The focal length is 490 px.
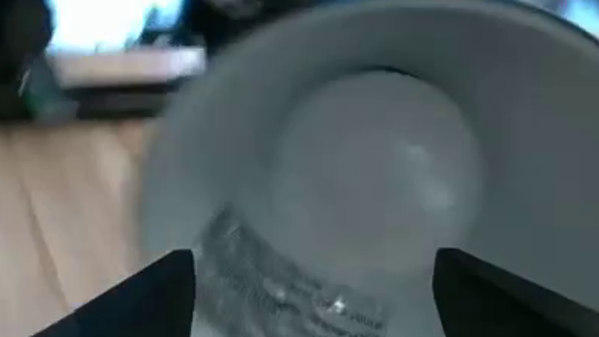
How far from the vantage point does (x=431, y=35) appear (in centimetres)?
15.2

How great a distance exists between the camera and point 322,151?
17.8 centimetres

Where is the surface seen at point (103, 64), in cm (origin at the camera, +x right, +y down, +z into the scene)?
(-27.5, -14.5, 67.9)

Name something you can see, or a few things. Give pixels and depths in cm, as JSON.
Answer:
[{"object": "white lightbulb", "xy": [387, 160], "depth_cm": 17.7}]

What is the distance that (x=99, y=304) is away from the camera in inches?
2.94

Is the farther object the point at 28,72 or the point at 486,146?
the point at 28,72

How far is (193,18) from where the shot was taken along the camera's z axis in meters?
0.246

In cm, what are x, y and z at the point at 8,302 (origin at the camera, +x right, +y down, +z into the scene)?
(-23.7, 10.9, 38.2)

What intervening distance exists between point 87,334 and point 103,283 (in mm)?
404

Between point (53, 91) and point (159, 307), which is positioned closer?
point (159, 307)

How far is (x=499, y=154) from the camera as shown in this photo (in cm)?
17.6

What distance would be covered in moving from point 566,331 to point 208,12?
0.216 metres

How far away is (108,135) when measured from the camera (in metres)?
0.589

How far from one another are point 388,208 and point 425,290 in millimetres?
33

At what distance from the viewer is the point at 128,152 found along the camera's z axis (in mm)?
580

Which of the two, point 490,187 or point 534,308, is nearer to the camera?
point 534,308

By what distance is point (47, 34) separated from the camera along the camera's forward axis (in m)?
0.498

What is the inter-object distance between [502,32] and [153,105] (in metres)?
0.571
